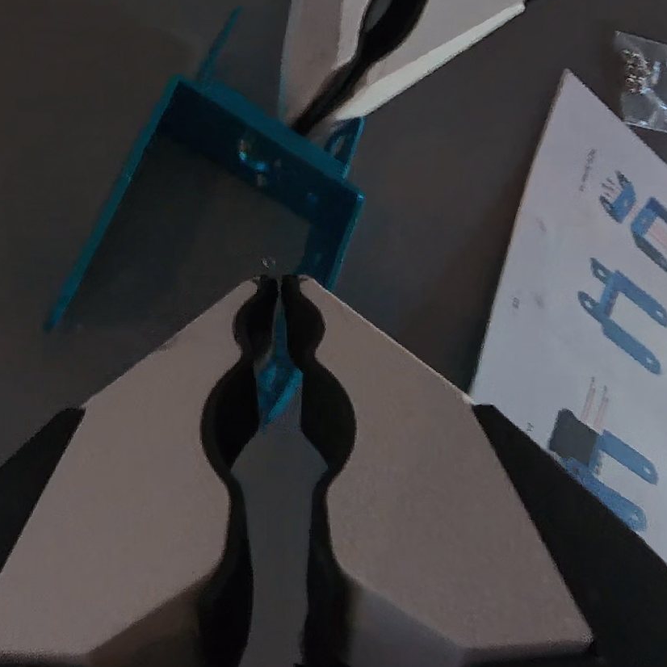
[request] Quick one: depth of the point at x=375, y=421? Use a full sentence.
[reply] The camera's distance to the point at x=375, y=421 comes out to 9.4 cm.
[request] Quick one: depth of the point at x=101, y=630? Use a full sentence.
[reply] The camera's distance to the point at x=101, y=630 comes out to 6.4 cm.
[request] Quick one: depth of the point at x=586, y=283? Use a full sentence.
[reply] The camera's distance to the point at x=586, y=283 comes out to 24.0 cm.
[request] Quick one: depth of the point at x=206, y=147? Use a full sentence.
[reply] The camera's distance to the point at x=206, y=147 comes out to 16.9 cm.
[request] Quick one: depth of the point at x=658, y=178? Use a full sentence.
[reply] The camera's distance to the point at x=658, y=178 comes out to 27.8 cm.
